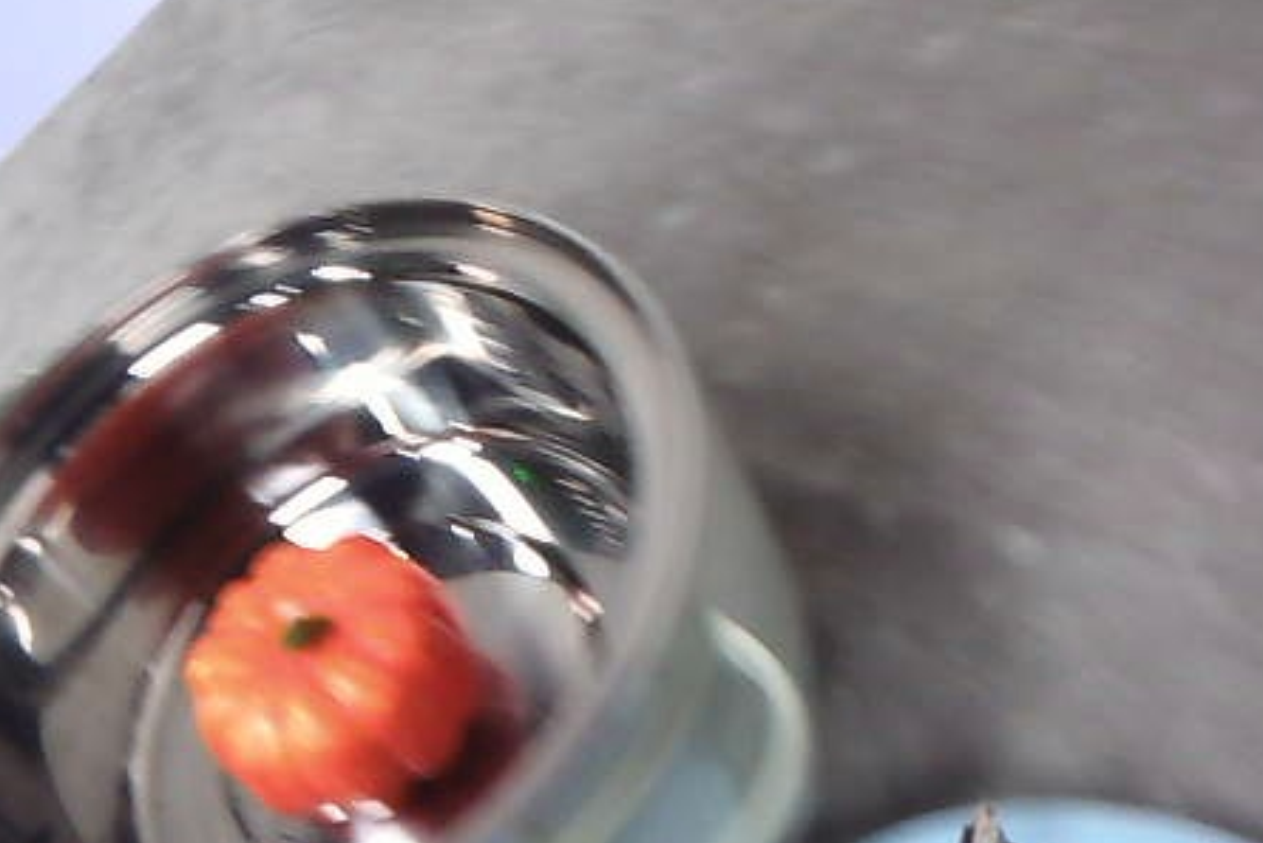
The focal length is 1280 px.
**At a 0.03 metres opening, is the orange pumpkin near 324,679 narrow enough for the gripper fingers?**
no

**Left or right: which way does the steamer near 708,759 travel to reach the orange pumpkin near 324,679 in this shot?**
left

